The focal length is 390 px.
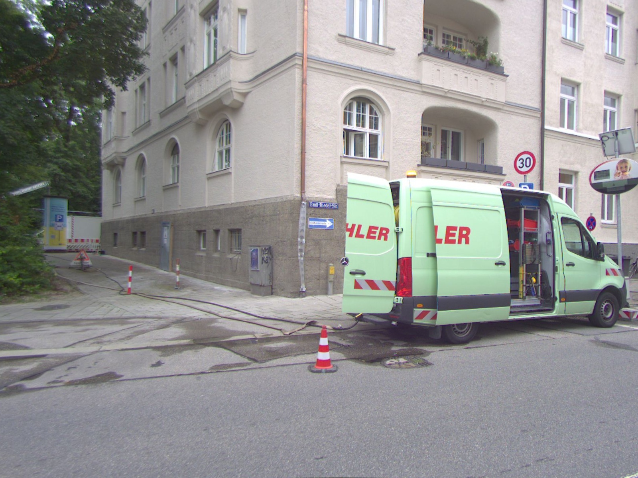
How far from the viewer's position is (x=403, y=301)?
5.84 meters

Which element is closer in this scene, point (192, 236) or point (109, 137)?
point (192, 236)

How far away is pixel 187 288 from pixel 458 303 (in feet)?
32.1

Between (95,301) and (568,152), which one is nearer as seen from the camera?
(95,301)

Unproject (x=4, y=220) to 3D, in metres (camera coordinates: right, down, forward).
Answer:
(-10.43, -0.60, 13.74)

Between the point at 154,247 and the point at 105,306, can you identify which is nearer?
the point at 105,306

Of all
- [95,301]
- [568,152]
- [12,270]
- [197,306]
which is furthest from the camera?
[568,152]

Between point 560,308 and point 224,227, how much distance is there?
10824 millimetres

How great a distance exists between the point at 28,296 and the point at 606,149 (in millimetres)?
16031

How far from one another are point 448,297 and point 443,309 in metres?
0.22

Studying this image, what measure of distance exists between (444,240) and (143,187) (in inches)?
763

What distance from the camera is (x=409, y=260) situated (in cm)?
586

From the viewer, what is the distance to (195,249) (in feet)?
53.5

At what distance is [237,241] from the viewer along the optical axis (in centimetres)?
1402

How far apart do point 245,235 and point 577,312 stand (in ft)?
31.1

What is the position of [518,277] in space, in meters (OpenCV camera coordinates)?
(3.72, 0.69, 7.09)

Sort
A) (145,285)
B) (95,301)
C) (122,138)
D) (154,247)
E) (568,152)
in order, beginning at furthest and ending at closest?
(122,138) > (154,247) > (568,152) > (145,285) > (95,301)

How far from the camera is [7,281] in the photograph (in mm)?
11553

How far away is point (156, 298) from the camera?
11.4 m

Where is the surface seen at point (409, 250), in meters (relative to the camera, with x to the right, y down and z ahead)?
(1.38, 0.17, 5.89)

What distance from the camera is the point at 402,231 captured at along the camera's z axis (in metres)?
5.88

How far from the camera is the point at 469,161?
13.4m

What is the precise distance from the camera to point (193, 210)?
53.6 ft
